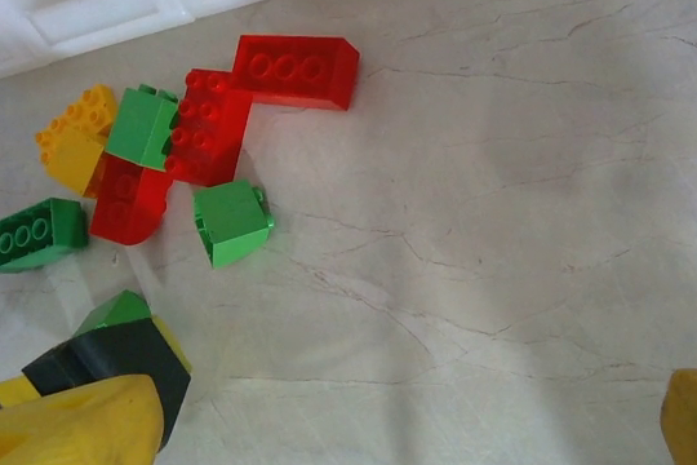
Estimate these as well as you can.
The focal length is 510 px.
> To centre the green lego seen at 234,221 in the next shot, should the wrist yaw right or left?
Left
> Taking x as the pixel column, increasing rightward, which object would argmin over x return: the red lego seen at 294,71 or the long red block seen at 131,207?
The long red block
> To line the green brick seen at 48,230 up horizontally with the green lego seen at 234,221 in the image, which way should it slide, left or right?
Right
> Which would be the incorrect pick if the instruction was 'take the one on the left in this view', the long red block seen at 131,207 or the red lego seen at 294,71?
The red lego
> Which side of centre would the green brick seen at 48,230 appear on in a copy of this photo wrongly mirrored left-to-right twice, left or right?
Left
